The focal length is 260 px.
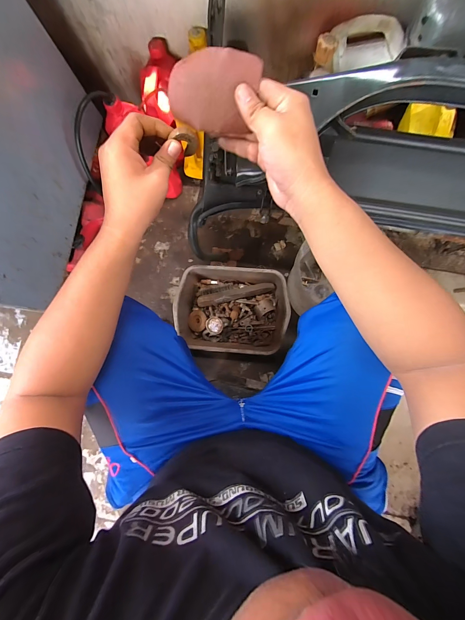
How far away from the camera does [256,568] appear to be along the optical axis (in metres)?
0.187

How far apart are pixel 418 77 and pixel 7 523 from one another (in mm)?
722

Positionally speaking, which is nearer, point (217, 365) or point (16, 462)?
point (16, 462)

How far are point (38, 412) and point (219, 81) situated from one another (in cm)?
42.4

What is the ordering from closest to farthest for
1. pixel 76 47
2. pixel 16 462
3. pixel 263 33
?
1. pixel 16 462
2. pixel 263 33
3. pixel 76 47

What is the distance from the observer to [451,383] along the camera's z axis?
26.2 centimetres

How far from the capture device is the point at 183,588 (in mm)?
183

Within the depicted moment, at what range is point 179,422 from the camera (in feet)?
1.422

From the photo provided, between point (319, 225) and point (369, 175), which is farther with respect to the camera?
point (369, 175)

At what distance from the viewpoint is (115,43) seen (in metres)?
0.739

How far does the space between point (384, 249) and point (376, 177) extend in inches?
21.51

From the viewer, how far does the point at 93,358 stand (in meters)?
0.353

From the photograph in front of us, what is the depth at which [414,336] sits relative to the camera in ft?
0.935

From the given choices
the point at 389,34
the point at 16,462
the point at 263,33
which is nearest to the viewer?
the point at 16,462

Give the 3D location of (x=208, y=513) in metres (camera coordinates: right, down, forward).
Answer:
(-0.023, 0.191, 0.242)

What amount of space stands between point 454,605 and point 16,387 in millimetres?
439

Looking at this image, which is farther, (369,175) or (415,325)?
(369,175)

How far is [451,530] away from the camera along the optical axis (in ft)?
0.631

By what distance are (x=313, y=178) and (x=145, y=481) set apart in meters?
0.502

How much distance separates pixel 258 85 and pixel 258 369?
756 millimetres

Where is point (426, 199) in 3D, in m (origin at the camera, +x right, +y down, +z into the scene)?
(0.468, -0.267, 0.625)

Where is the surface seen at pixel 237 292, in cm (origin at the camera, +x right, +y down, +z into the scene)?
(1.6, -5.5, 82.7)

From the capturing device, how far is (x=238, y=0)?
59.6 centimetres
